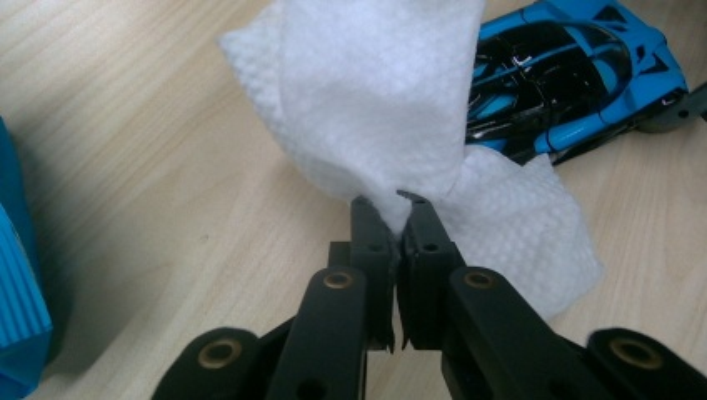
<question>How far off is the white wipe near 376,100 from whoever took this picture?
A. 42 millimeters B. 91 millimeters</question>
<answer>B</answer>
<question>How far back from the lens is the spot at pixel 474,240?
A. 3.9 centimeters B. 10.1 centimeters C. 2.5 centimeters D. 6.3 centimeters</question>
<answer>B</answer>
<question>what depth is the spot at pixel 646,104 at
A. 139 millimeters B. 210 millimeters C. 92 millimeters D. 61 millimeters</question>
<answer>A</answer>
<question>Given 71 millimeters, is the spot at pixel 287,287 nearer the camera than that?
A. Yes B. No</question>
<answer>B</answer>
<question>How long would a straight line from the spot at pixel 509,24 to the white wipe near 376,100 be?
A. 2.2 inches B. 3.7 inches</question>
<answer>B</answer>
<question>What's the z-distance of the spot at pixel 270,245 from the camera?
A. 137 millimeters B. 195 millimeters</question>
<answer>A</answer>
